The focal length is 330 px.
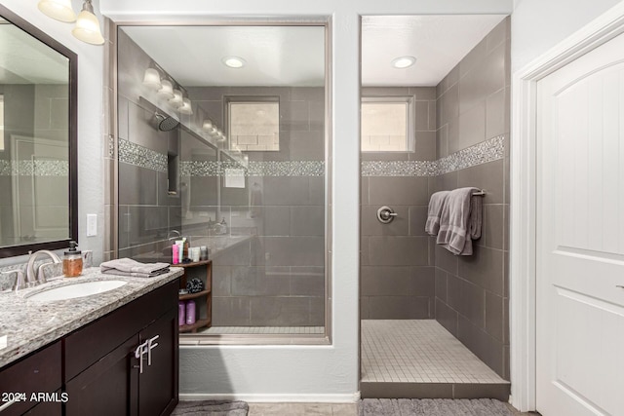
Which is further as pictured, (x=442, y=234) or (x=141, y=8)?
(x=442, y=234)

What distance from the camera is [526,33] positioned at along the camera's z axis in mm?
1886

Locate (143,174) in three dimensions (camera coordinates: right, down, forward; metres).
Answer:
(-1.14, -0.22, 2.22)

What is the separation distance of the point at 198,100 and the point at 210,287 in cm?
131

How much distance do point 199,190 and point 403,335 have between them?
2.05m

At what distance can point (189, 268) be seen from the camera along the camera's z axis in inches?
91.0

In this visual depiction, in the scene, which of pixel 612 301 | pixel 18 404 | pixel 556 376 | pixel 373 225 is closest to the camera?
pixel 18 404

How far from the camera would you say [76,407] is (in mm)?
1050

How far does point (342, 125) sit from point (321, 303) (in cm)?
115

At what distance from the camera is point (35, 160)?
1549mm

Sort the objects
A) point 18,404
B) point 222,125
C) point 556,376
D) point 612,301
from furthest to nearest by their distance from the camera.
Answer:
point 222,125 → point 556,376 → point 612,301 → point 18,404

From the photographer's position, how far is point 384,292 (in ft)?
10.6

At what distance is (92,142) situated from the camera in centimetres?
192

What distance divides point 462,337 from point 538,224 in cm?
122

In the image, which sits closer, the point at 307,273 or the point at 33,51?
the point at 33,51

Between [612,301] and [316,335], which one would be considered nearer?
[612,301]

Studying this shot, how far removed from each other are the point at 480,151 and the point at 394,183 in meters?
0.96

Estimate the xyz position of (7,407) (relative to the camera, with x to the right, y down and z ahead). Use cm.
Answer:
(-74, 48, 79)

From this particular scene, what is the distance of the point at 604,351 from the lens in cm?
148

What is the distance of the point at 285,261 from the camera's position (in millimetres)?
2305

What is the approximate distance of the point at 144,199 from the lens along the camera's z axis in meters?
2.22

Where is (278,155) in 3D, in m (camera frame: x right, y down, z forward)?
(-0.23, -0.37, 2.28)

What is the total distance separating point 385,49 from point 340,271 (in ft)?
5.49
